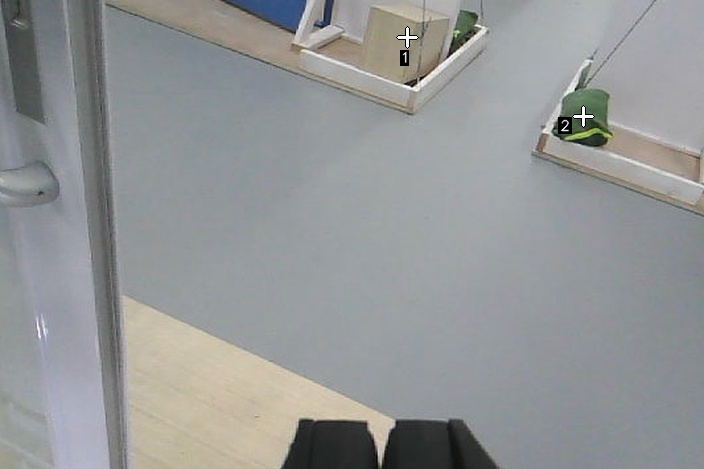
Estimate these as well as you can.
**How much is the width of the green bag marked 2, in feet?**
Maybe 0.6 feet.

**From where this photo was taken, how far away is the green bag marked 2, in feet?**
The camera is 8.1 feet from the green bag marked 2.

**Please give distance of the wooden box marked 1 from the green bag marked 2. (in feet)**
Around 2.4 feet, point to point.

